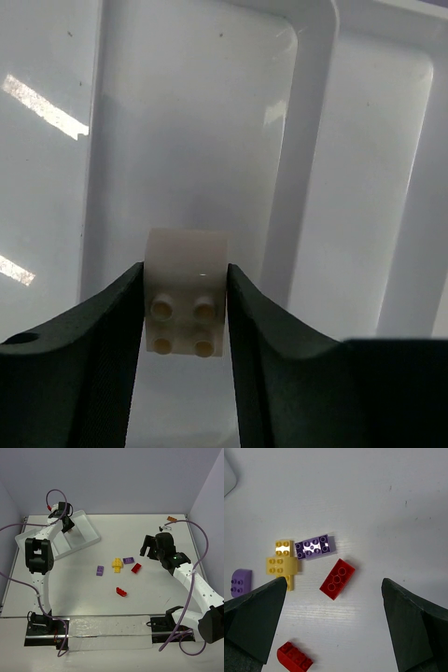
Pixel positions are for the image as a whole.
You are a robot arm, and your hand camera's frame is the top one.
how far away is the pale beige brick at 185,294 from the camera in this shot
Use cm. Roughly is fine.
13 centimetres
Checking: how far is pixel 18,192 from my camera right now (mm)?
170 millimetres
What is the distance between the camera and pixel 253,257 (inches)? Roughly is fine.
8 inches
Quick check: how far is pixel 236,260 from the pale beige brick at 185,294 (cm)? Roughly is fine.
8 centimetres
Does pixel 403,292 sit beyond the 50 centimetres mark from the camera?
no
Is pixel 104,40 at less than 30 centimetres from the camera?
yes
